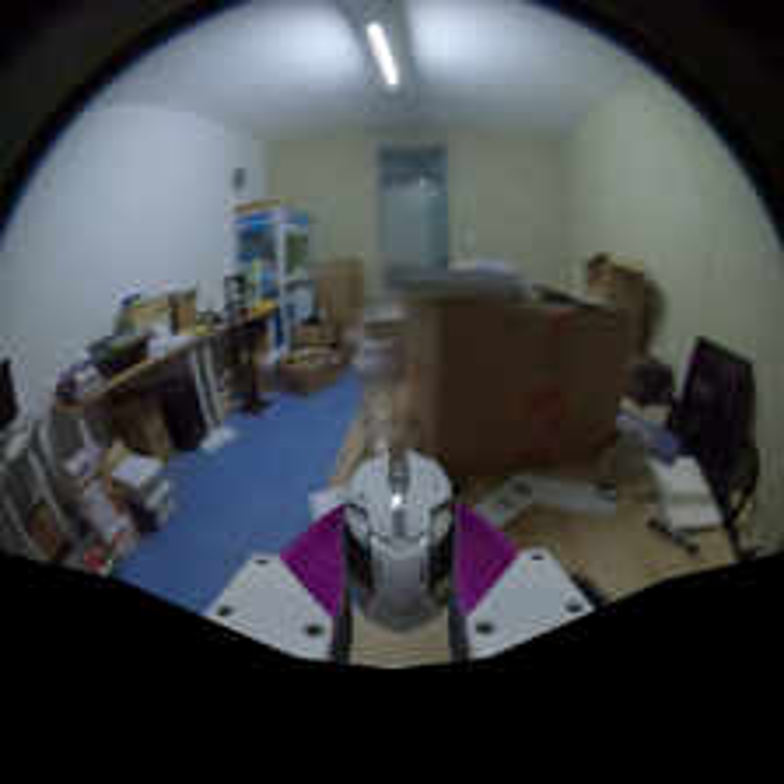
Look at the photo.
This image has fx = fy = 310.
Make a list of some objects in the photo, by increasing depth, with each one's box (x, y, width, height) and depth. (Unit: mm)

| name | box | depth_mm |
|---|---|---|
| wooden desk | [329, 420, 406, 245] | 314 |
| large cardboard box | [402, 298, 232, 178] | 466 |
| white paper sheet | [308, 486, 38, 36] | 488 |
| large cardboard box | [108, 392, 67, 74] | 1465 |
| large cardboard box | [584, 252, 64, 94] | 1622 |
| large cardboard box | [168, 290, 32, 42] | 1914 |
| wooden desk | [49, 304, 227, 140] | 1961 |
| white paper sheet | [200, 427, 38, 25] | 2057 |
| large cardboard box | [276, 350, 64, 46] | 2595 |
| white shelving unit | [234, 206, 81, 154] | 2866 |
| large cardboard box | [290, 318, 46, 28] | 3072 |
| large cardboard box | [312, 259, 52, 63] | 3121 |

